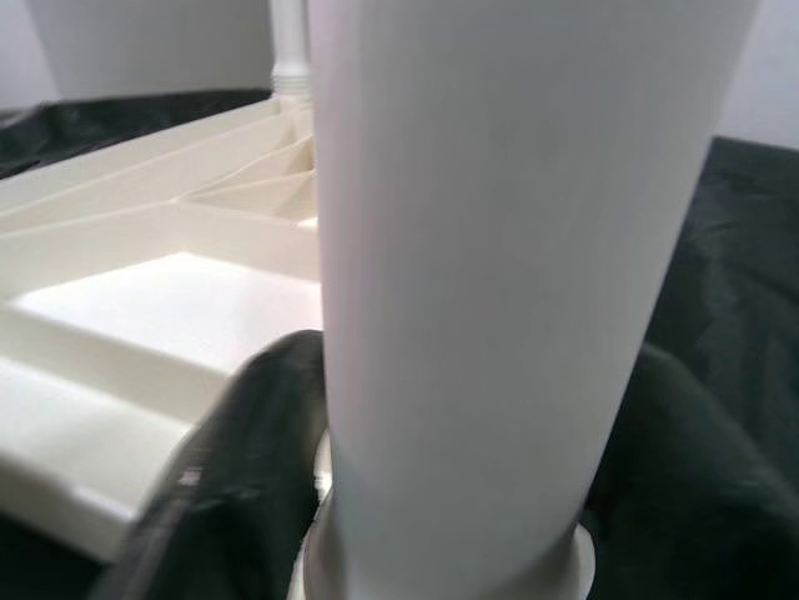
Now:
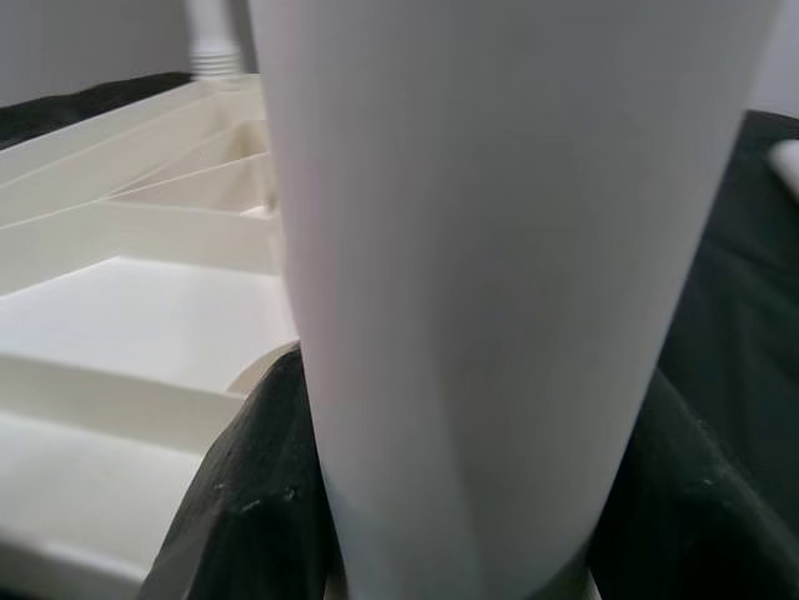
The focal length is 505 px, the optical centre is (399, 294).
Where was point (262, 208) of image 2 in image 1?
[318, 219]
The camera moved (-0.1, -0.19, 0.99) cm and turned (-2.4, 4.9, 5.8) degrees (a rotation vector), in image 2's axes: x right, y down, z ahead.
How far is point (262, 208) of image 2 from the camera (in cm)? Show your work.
Same point in image 1: (318, 219)
Lens distortion: small
Without the rotation = (318, 219) rotated by (2.4, -4.9, -5.8) degrees = (264, 207)
Shift in x = 264 - 262 = 2 px, too small to triangulate
Estimated depth ≈ 31.5 cm
